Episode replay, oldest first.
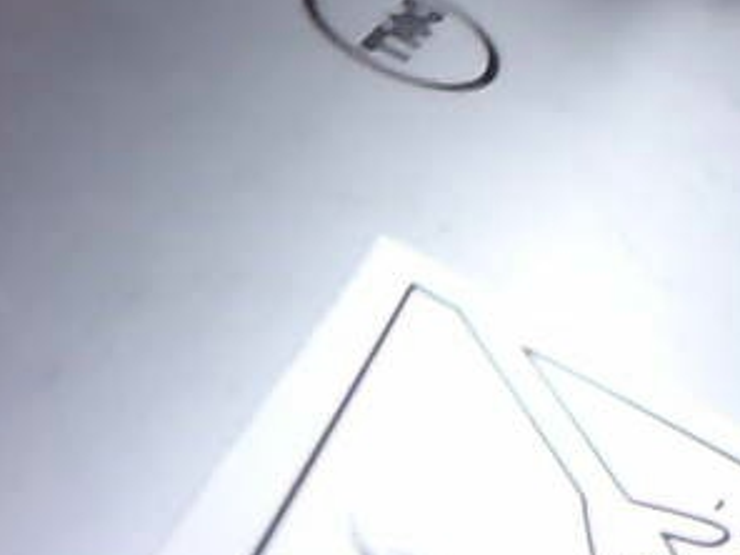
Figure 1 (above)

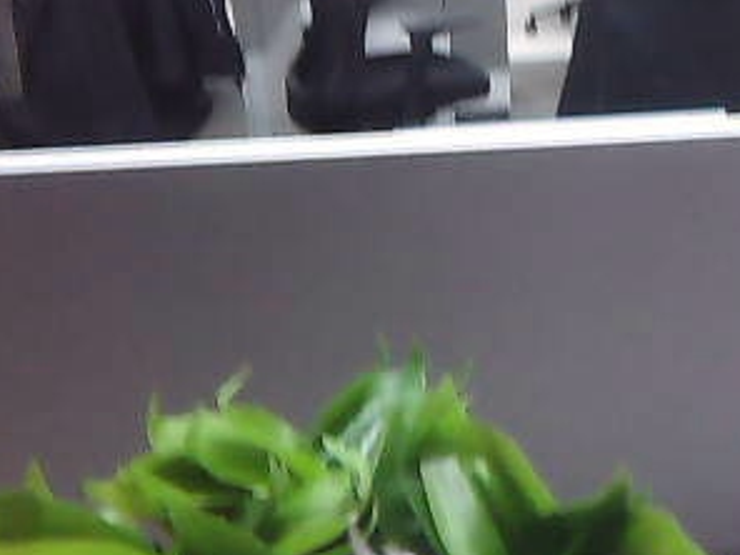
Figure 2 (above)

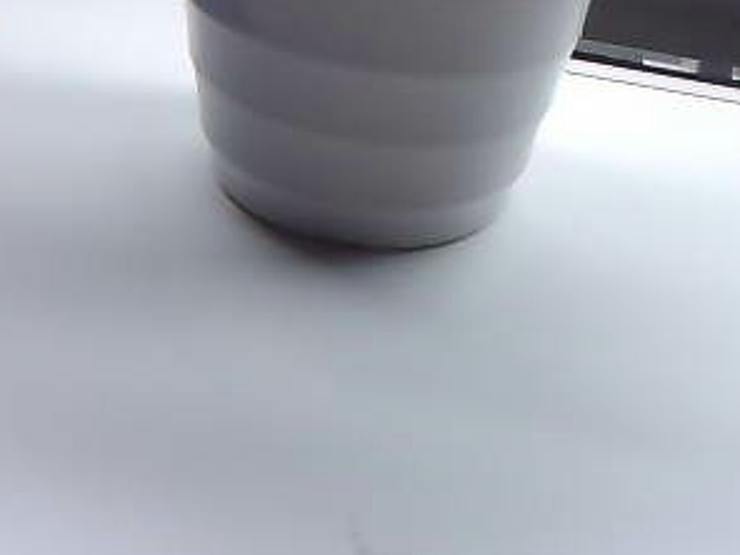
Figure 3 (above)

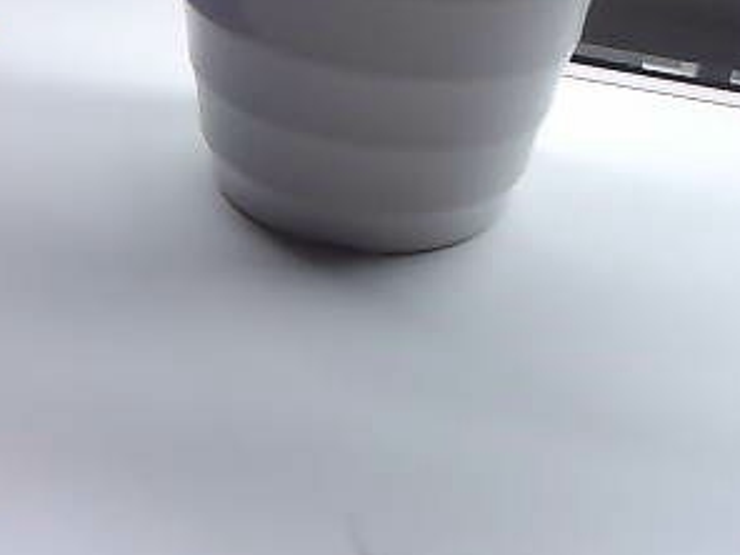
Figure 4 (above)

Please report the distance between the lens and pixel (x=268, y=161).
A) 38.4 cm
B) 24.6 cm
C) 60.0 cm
A
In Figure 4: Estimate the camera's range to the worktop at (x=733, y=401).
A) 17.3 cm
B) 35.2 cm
B
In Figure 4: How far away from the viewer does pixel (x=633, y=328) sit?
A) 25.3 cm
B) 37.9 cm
B
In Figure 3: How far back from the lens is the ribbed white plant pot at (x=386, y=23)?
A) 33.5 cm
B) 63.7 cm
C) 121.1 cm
A
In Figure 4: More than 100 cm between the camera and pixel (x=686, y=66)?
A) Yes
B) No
B
